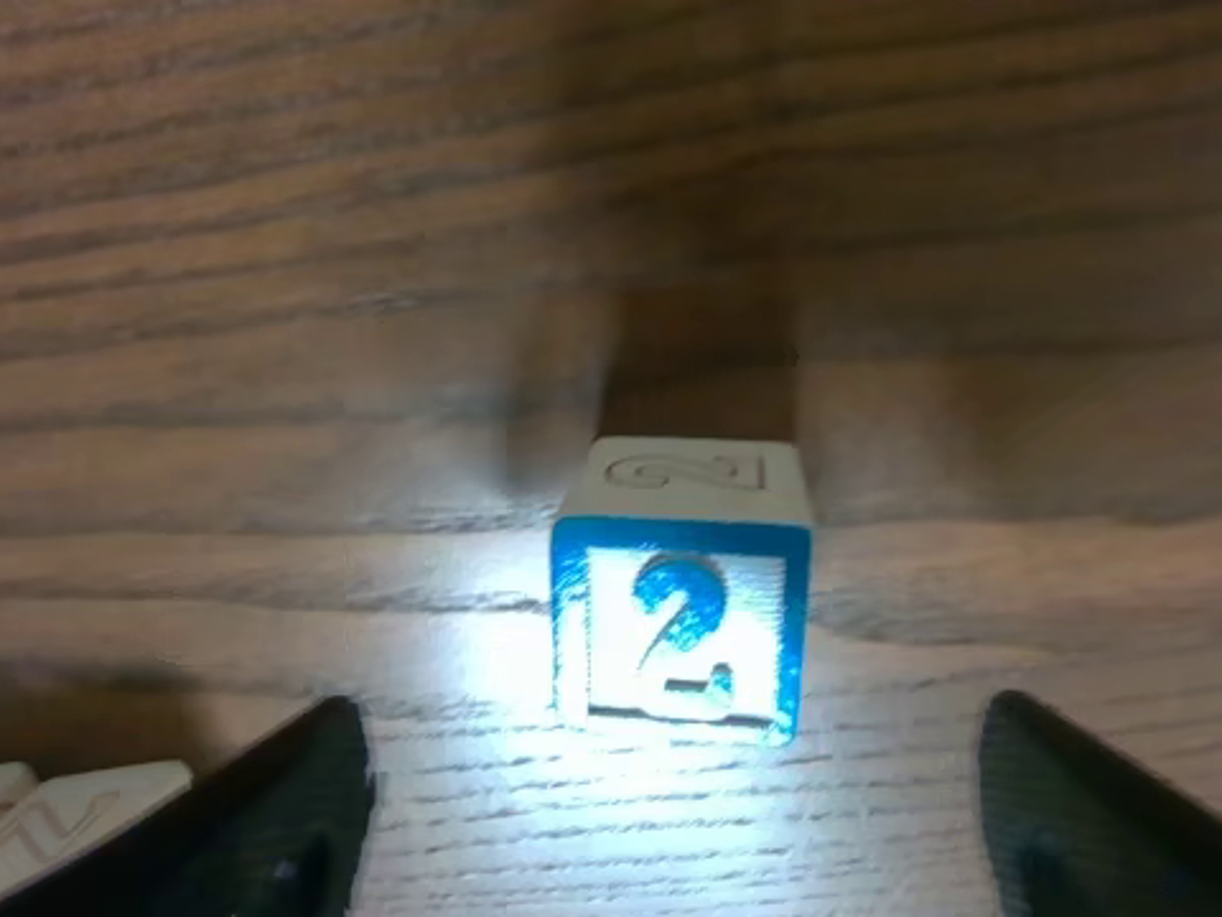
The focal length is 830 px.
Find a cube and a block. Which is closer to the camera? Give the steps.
Cube: at (85, 806), depth ≈ 13.7 cm
Block: at (683, 520), depth ≈ 9.2 cm
Compare the depths: 9.2 < 13.7
Closer: block
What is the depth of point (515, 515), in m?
0.127
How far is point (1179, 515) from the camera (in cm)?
11.8
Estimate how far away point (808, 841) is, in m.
0.141
